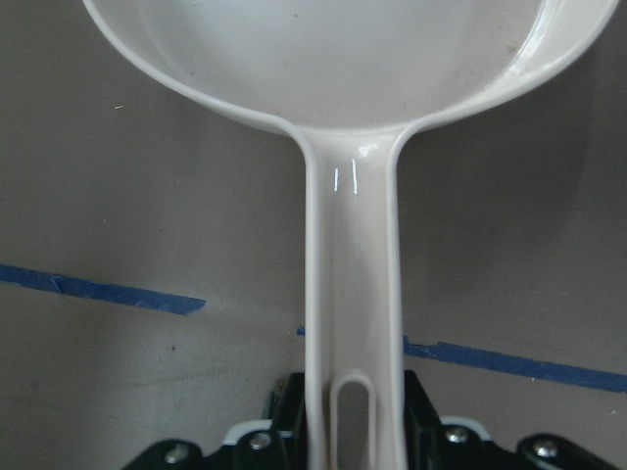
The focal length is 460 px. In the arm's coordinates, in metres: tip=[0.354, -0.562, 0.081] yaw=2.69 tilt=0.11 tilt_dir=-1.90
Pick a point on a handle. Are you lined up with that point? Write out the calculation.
Handle: pixel (354, 340)
Going straight down, the gripper lands at: (349, 400)
Error right in the picture ≈ 0.003 m
Error up in the picture ≈ 0.021 m
Picture right, in the arm's axes = (cos(yaw), sin(yaw)) = (cos(2.69), sin(2.69)) = (-0.900, 0.436)
Picture up, in the arm's axes = (-sin(yaw), cos(yaw)) = (-0.436, -0.900)
Move = error right × picture right + error up × picture up = 0.003 × (-0.900, 0.436) + 0.021 × (-0.436, -0.900) = (-0.012, -0.018) m
Goal = tip + move = (0.354, -0.562) + (-0.012, -0.018) = (0.342, -0.580) m
Length of the move = √((-0.012)² + (-0.018)²) = 0.022 m
Lined up (within 0.02 m)? 0.022 ≥ 0.02, so no
